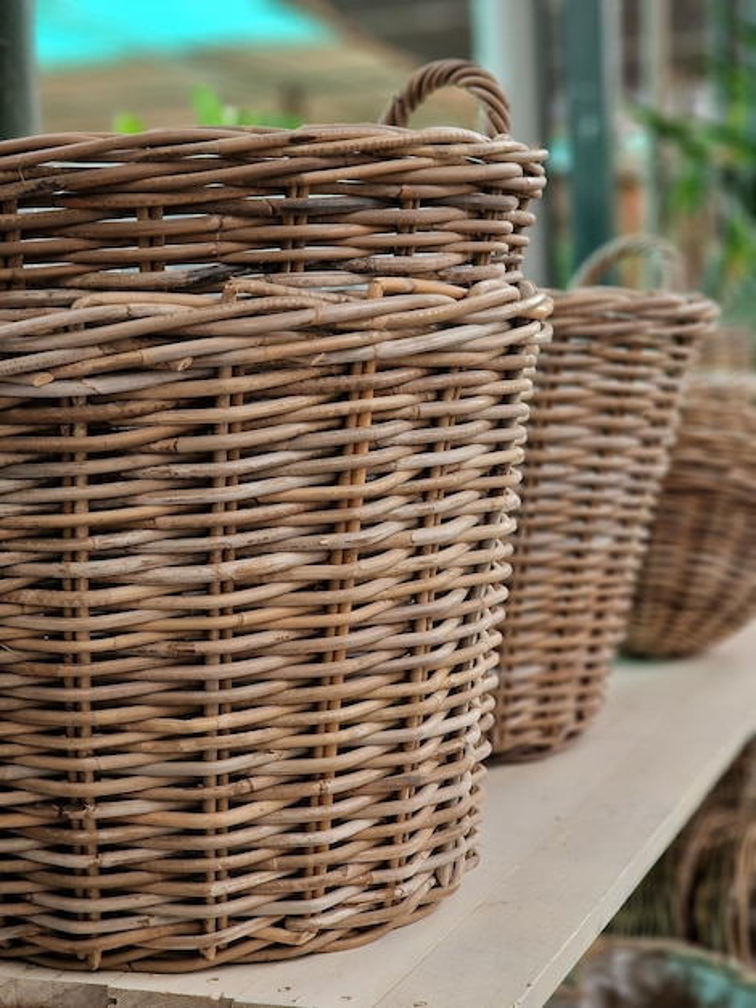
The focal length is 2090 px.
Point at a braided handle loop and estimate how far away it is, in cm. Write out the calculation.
Position in the image: (451, 79)
Edges: (394, 95), (505, 97)
Size in pixels = sqrt((505 - 394)**2 + (97 - 95)**2) = 111 px
Physical size ~ 9.5 cm
Depth = focal length * physical size / size in pixels = 2090 * 9.5 / 111 = 178.9 cm
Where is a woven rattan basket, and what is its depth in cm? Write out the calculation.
Position in the image: (587, 491)
Edges: (530, 757), (645, 240)
Size in pixels = sqrt((645 - 530)**2 + (757 - 240)**2) = 530 px
Physical size ~ 49.7 cm
Depth = focal length * physical size / size in pixels = 2090 * 49.7 / 530 = 196.0 cm
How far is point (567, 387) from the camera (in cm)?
190.6
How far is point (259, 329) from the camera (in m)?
1.446
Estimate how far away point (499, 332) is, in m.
1.568
